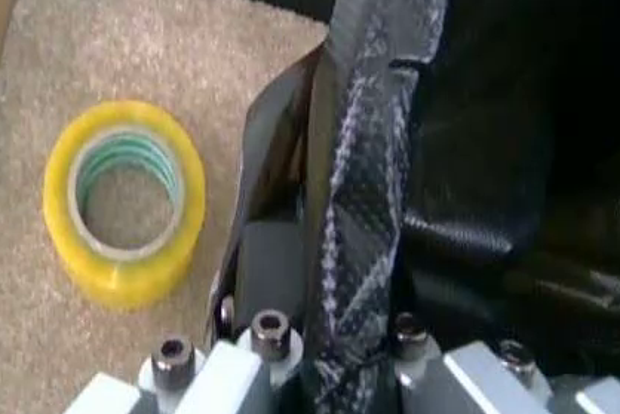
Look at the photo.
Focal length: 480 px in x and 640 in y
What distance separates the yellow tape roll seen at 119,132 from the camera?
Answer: 391 mm, roughly.
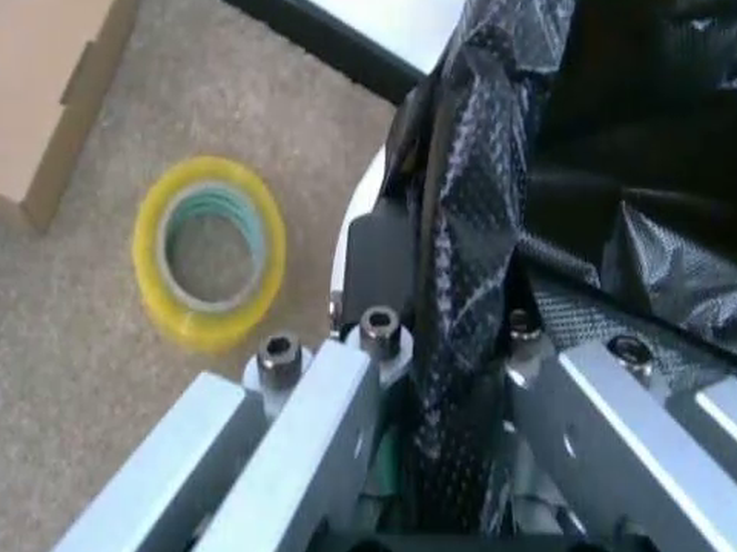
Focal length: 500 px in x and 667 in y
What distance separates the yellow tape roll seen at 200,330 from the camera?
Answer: 398 mm, roughly.
